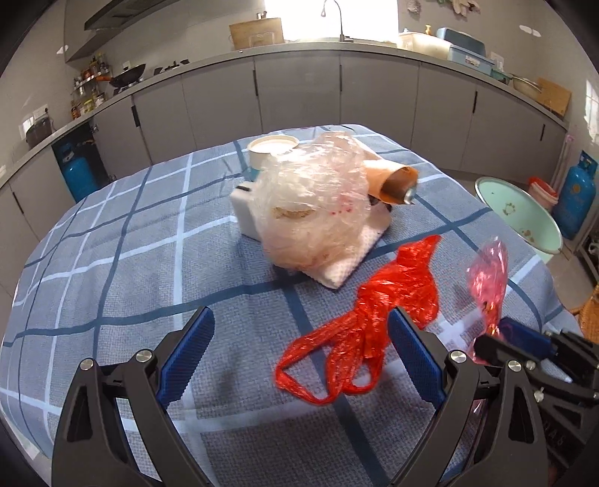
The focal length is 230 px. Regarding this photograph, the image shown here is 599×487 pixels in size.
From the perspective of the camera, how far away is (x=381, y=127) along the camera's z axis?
1.09 meters

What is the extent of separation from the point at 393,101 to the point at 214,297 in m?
1.26

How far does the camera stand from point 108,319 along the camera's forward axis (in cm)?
16.7

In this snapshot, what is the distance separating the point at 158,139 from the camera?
1.14m

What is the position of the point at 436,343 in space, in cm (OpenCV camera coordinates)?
(5.5, 3.9, 7.6)

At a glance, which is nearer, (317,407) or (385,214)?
(317,407)

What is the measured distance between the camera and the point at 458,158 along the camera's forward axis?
3.757 ft

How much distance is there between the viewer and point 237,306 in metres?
0.18

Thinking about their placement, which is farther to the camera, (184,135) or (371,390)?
(184,135)

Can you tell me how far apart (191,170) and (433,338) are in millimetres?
431

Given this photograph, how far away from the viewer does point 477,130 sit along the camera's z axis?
972 millimetres

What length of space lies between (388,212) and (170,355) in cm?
22.2

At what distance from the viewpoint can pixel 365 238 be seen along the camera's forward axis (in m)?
0.21

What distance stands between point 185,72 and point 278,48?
20.38 inches

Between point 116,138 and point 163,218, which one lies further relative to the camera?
point 116,138

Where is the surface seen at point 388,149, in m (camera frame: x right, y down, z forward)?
(0.170, -0.186, 0.396)

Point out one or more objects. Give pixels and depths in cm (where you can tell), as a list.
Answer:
- crumpled clear bag (311,202)
- checked tablecloth (111,262): 22.7 cm

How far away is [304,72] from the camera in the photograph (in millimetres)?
905
